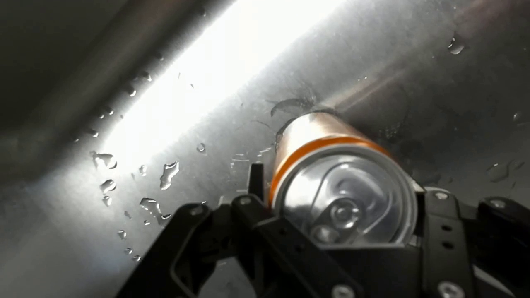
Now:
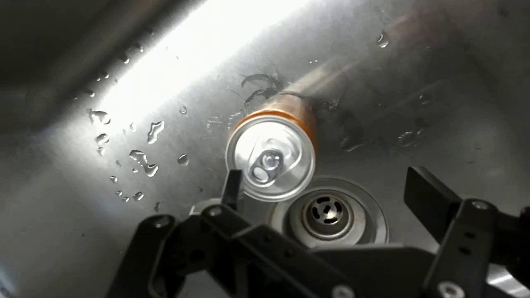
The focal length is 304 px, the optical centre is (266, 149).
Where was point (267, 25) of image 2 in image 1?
[300, 38]
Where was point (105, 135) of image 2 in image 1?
[111, 181]
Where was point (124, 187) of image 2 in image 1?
[134, 243]
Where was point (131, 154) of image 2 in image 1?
[141, 203]
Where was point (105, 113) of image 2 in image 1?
[111, 156]
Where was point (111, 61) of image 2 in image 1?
[115, 94]
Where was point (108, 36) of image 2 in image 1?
[110, 66]
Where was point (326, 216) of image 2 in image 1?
hidden
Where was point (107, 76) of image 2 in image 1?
[111, 112]
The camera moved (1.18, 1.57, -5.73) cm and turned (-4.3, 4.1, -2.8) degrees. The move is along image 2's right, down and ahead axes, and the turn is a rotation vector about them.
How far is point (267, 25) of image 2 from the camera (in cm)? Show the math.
Same point in image 1: (300, 38)
Lens distortion: small
With the camera's turn undone = (300, 38) rotated by (4.3, -4.1, 2.8) degrees = (285, 13)
Parallax in x = 285 - 267 = 18 px
Pixels from centre = 285 - 266 = 19 px
Depth = (focal length × move right - pixels from centre × move ahead) / parallax = (304 × 1.18 - 19 × (-5.73)) / 18 = (358.72 - (-108.87)) / 18 = 467.59 / 18 = 26.0 cm
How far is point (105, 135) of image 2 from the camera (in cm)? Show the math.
Same point in image 1: (111, 181)
Lens distortion: small
With the camera's turn undone = (111, 181) rotated by (4.3, -4.1, 2.8) degrees = (82, 150)
Parallax in x = 82 - 105 = -23 px
Pixels from centre = 82 - 266 = -184 px
Depth = (focal length × move right - pixels from centre × move ahead) / parallax = (304 × 1.18 - (-184) × (-5.73)) / (-23) = (358.72 - 1054.32) / (-23) = -695.6 / (-23) = 30.2 cm
